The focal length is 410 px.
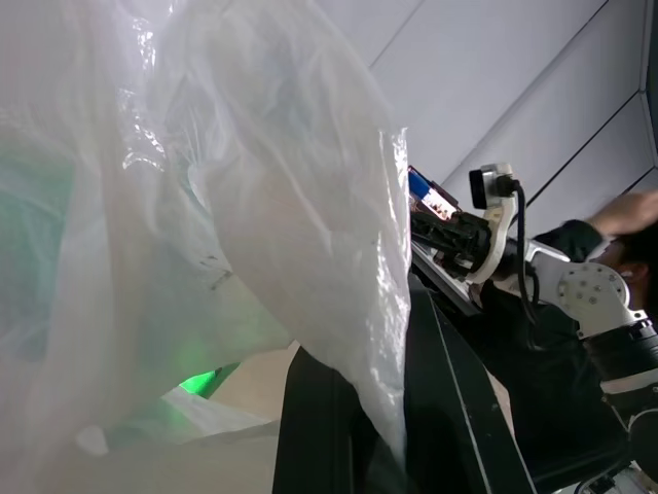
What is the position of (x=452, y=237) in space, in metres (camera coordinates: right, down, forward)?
(0.119, -0.011, 0.394)

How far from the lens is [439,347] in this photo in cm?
6.6

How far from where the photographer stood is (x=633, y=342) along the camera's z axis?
33.5 centimetres

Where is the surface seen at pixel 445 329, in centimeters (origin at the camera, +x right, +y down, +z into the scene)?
(2.0, 1.4, 6.9)

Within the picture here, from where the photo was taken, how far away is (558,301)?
0.382m

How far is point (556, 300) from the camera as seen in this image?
15.11 inches

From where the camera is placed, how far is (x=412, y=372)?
6.3cm

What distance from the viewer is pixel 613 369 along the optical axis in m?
0.341

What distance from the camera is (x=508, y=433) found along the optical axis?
0.190 feet

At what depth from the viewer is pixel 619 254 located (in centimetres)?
93.8

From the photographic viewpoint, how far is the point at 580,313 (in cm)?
36.6

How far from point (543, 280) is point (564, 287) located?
0.021m

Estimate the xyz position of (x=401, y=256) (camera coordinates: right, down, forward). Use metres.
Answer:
(0.012, 0.001, 0.068)
